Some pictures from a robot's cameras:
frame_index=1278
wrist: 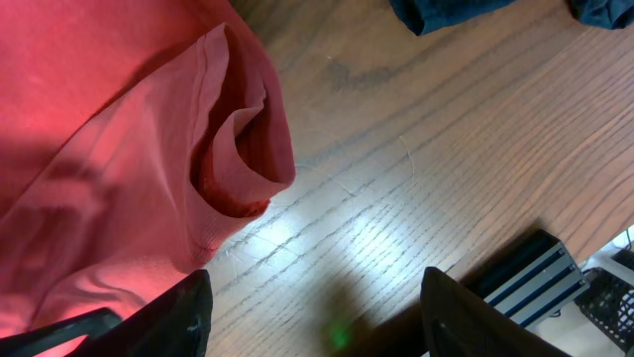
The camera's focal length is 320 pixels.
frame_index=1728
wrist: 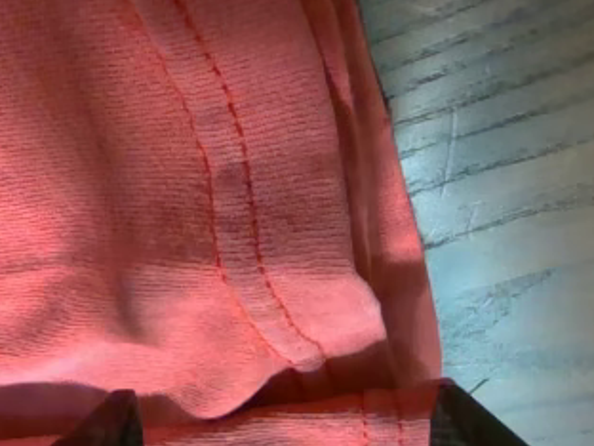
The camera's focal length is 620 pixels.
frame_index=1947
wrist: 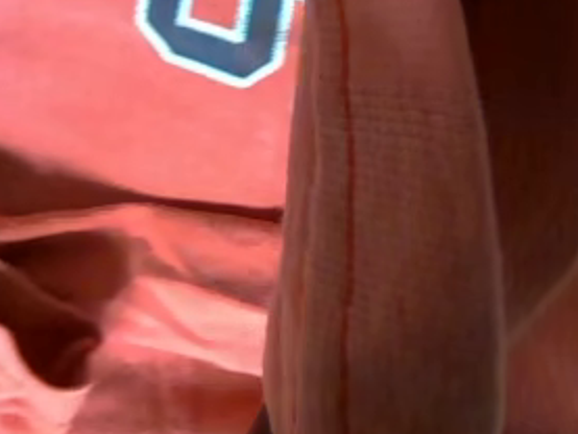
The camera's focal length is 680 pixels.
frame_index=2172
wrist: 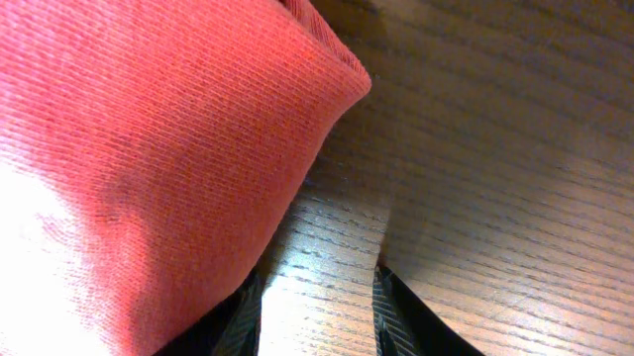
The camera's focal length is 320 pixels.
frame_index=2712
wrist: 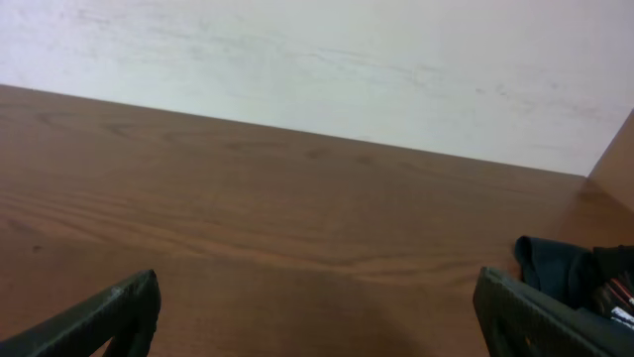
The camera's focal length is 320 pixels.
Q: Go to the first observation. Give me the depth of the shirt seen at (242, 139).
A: 18.9 cm
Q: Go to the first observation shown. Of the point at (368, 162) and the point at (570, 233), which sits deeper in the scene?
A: The point at (570, 233)
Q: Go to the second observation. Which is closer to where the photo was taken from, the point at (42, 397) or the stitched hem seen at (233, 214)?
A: The stitched hem seen at (233, 214)
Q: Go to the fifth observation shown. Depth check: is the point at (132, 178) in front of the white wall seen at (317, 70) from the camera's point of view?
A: Yes
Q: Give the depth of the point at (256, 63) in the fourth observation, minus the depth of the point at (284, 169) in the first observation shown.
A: -12.8 cm
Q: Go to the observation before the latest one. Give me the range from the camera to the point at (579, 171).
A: 8.0 cm
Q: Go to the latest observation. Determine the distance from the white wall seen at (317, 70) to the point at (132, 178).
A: 34.0 cm
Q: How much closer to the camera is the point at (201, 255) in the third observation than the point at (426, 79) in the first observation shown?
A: 5.5 cm
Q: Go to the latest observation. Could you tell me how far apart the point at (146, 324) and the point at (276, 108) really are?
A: 54.0 cm
